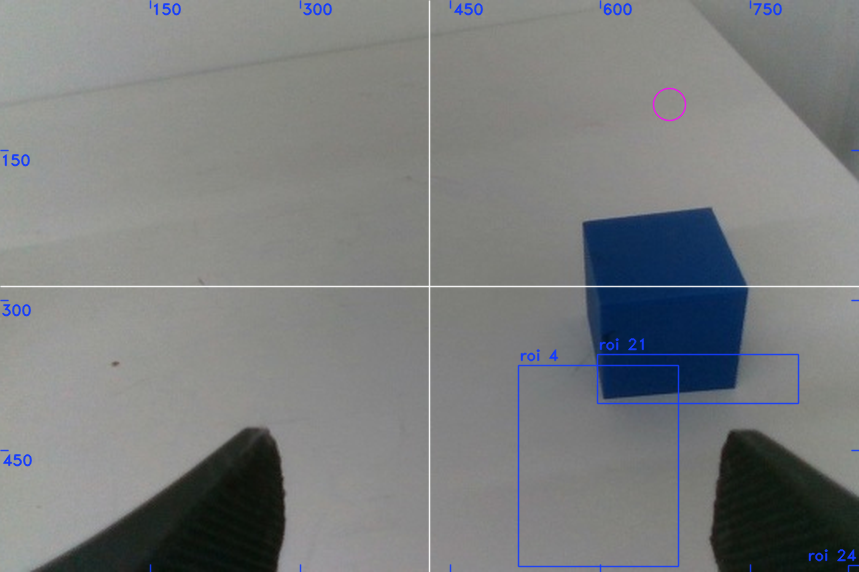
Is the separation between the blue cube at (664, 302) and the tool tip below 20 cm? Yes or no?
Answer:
yes
